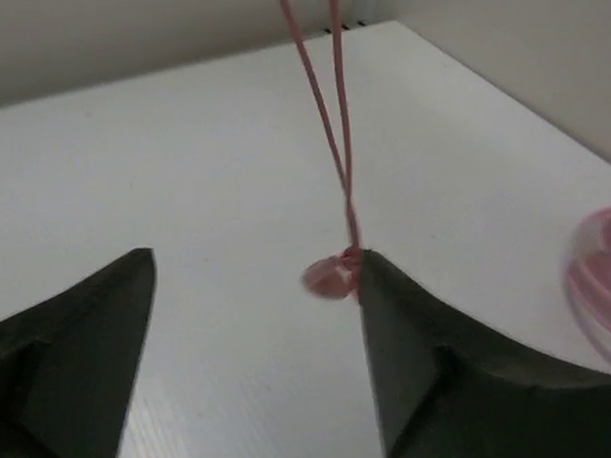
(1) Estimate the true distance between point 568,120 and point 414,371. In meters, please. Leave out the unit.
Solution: 0.592
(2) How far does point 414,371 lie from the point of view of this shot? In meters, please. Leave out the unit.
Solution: 0.096
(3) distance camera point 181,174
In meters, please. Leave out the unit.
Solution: 0.513
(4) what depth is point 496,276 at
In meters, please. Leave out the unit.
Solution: 0.459
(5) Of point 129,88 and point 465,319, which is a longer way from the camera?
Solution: point 129,88
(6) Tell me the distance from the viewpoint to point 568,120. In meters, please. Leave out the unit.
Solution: 0.603
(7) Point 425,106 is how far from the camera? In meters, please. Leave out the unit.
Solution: 0.627
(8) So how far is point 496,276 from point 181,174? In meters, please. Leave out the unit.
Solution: 0.295
